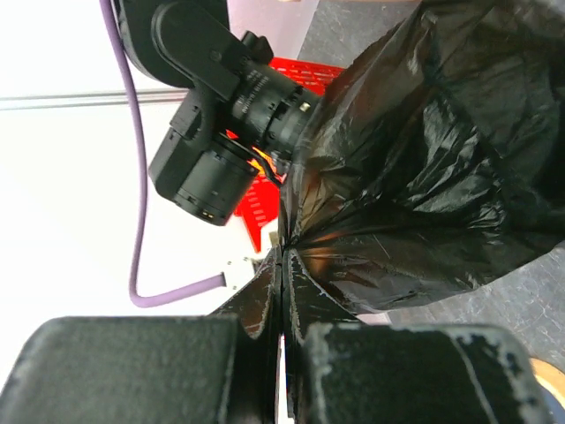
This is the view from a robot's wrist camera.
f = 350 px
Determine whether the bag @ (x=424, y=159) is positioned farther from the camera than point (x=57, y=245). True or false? False.
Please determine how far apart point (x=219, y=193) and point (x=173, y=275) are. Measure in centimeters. About 50.9 centimeters.
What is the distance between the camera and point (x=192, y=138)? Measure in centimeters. About 22.7 centimeters.
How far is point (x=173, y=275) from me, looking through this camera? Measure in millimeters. About 693 millimeters.
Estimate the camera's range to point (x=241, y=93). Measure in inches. About 8.7 inches.
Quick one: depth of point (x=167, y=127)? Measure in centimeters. About 85.1 centimeters.
